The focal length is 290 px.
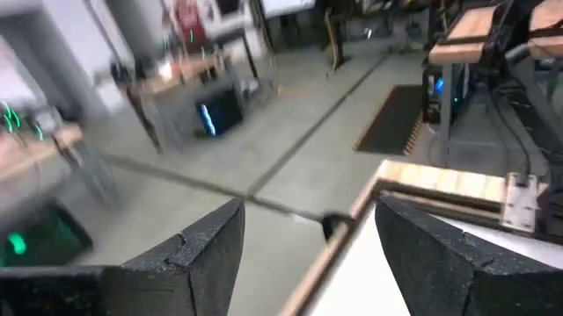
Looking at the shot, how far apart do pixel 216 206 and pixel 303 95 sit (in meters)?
2.36

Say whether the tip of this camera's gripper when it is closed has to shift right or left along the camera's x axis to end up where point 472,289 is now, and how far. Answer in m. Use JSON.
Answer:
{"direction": "right", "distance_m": 0.029}

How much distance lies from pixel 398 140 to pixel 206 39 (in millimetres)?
2572

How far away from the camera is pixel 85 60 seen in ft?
15.37

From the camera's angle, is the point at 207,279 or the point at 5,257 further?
the point at 5,257

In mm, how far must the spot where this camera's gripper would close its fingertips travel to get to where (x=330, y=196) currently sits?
2037

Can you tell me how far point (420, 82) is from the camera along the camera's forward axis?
11.202 feet

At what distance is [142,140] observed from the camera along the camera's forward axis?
4181 millimetres

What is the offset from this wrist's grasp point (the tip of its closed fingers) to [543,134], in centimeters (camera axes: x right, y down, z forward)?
(44.4, -6.5, 38.4)

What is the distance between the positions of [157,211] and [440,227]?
2685 millimetres

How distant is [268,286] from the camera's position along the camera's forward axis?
1.59 metres

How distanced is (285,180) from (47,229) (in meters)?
1.75

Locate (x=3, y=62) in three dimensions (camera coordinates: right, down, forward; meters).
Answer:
(-4.180, -1.465, 4.202)

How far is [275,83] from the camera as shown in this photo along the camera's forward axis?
4823 millimetres

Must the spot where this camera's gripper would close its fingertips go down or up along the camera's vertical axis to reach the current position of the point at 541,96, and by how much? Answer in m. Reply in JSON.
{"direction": "up", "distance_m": 0.130}

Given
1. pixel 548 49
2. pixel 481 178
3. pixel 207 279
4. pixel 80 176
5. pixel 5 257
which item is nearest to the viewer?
pixel 207 279

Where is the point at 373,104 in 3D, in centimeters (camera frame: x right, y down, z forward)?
(101.5, -64.0, 323.3)

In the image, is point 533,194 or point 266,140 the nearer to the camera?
point 533,194

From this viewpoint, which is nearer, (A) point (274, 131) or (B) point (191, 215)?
(B) point (191, 215)

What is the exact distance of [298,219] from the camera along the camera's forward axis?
6.540 feet

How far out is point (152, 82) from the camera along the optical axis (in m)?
2.98

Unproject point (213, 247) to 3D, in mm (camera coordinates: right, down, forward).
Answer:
(-18, 22, 71)

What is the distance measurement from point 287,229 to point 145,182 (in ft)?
6.00

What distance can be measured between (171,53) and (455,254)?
12.563ft

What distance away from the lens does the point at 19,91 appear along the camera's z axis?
4.35 meters

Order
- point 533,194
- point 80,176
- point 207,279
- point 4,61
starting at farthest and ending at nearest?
1. point 4,61
2. point 80,176
3. point 533,194
4. point 207,279

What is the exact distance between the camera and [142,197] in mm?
2733
